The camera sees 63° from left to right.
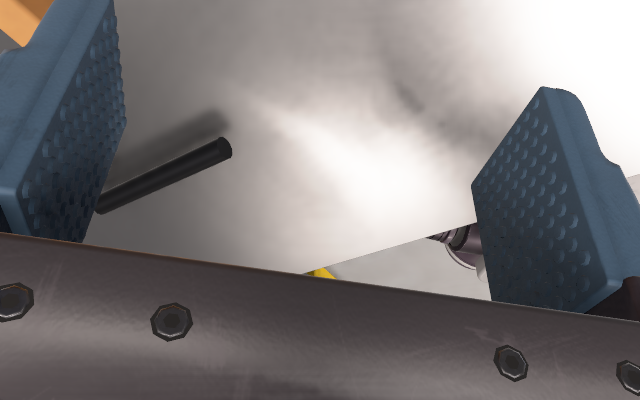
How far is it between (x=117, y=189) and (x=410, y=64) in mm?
289

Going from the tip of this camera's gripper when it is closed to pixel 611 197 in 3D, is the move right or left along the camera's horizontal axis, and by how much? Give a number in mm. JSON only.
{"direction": "right", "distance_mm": 56}

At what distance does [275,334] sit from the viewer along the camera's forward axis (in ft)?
0.209

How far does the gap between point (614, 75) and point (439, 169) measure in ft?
0.514

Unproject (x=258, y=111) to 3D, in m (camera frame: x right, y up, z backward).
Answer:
(-0.051, 0.073, -0.435)

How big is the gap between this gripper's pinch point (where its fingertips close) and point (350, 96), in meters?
0.297

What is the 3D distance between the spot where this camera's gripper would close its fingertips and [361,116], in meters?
0.312

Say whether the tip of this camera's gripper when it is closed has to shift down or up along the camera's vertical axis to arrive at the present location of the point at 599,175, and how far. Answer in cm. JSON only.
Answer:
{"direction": "down", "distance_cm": 1.8}

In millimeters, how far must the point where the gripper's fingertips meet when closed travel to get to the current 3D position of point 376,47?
270

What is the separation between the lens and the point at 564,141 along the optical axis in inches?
4.35

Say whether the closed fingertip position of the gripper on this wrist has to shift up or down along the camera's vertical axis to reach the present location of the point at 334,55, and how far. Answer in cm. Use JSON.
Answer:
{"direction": "up", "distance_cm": 8.3}

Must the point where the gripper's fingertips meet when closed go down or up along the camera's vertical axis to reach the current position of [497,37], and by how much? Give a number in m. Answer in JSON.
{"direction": "up", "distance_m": 0.091}

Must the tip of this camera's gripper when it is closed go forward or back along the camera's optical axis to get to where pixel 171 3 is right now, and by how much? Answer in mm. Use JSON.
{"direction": "forward", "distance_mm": 230}

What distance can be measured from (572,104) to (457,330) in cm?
7.3

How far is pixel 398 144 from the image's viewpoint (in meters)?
0.461

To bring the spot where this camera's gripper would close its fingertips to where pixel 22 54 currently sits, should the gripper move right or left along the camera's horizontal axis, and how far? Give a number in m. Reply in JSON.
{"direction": "left", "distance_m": 0.052}

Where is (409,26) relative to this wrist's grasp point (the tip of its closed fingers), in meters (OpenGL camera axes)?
(0.062, 0.098, -0.238)

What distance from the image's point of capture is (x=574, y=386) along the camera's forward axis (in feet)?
0.224

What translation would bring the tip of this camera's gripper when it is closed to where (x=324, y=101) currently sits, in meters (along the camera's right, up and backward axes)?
(0.003, 0.056, -0.295)

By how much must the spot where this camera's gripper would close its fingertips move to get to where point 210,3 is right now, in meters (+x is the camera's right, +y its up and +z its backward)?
(-0.075, 0.110, -0.229)
